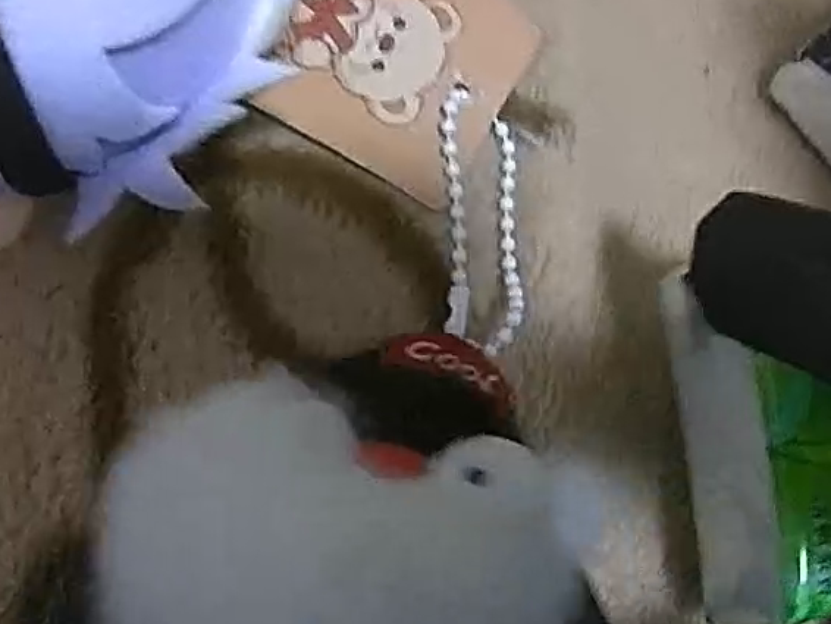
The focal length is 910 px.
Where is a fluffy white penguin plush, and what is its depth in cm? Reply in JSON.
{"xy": [338, 586], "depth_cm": 9.3}
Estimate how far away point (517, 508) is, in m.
0.100
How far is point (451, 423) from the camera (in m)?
0.110
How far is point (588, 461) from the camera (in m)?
0.137
